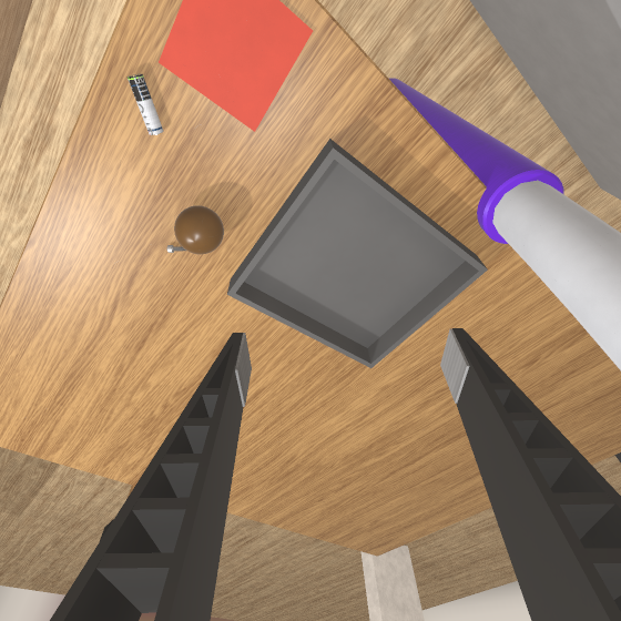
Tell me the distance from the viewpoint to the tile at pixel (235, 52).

13.2 inches.

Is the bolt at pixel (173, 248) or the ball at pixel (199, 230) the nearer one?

The ball.

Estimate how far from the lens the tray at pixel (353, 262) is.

18.9 inches.

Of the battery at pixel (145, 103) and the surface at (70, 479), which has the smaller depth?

The battery at pixel (145, 103).

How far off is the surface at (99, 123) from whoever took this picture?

14.6 inches.

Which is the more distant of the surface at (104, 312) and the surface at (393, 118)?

The surface at (104, 312).

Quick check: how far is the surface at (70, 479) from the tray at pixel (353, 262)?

97.8 inches.

